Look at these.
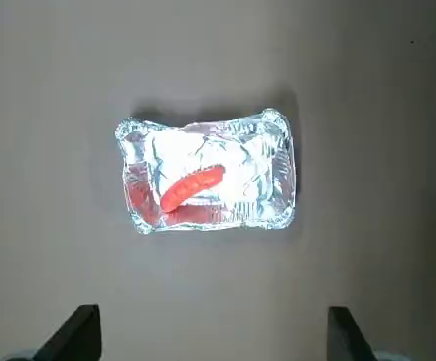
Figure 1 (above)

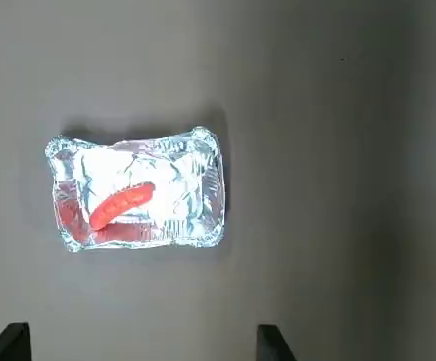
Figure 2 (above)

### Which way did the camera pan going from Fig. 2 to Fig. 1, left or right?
left

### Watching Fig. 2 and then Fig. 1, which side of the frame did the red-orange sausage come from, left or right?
left

